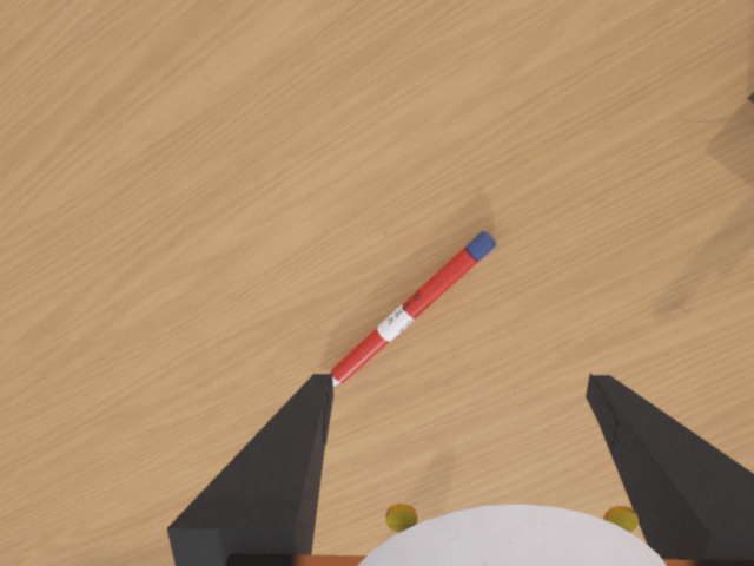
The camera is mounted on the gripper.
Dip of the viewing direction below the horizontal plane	68 degrees
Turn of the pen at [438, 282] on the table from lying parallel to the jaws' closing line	46 degrees
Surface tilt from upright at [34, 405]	90 degrees
